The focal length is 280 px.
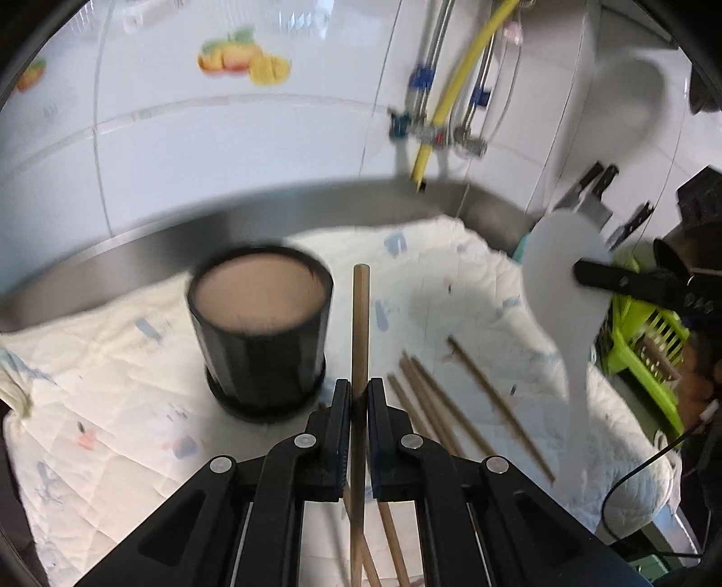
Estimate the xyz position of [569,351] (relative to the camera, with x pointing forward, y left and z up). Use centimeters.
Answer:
(14.8, -14.0, -2.5)

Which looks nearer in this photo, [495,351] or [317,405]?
[317,405]

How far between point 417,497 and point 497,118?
0.627m

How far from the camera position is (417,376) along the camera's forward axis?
0.911ft

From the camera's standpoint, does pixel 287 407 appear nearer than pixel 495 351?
Yes

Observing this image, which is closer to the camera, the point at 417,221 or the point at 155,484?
the point at 155,484

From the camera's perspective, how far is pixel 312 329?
171mm

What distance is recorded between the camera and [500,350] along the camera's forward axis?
13.05 inches

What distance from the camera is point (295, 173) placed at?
30.0 cm

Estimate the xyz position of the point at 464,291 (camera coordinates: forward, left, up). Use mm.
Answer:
(407, -158, 35)

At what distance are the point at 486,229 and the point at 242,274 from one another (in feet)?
1.745

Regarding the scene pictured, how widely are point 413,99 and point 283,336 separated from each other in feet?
1.283

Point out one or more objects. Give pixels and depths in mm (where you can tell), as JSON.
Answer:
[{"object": "black holder cup", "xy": [260, 333], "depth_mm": 146}, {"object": "white quilted cloth", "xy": [112, 375]}]

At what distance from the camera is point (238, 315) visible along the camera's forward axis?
195 mm

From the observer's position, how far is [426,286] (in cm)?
39.2

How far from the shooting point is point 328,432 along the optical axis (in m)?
0.088

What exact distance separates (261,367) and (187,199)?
20.1cm

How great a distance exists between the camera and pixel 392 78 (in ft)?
0.902
